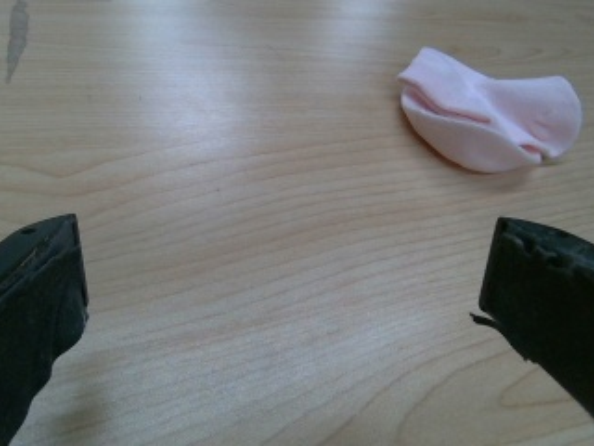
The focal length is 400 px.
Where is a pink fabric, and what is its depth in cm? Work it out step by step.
Position in the image: (500, 125)
Endpoints: (401, 98), (577, 136)
Span in pixels = sqrt((577 - 401)**2 + (136 - 98)**2) = 180 px
Actual span ~ 9.3 cm
Distance = focal length * actual span / span in pixels = 400 * 9.3 / 180 = 20.7 cm
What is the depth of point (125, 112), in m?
0.183
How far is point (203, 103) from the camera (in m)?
0.199
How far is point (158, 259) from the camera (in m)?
0.135
